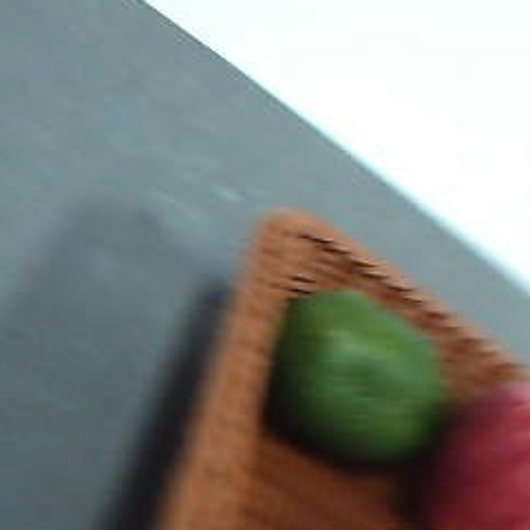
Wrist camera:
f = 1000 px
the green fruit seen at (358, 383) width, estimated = 2.4 in.
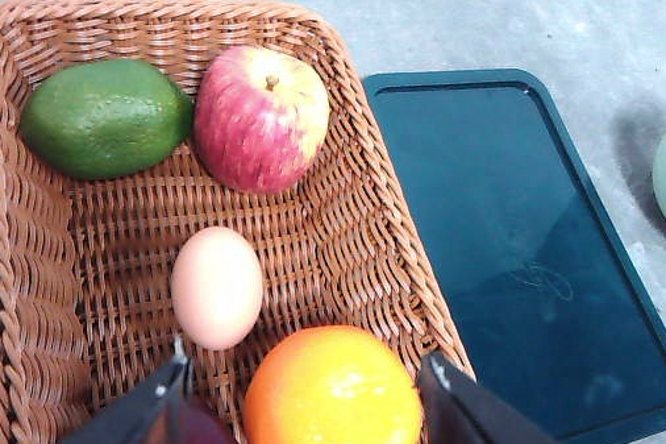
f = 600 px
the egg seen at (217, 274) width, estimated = 1.7 in.
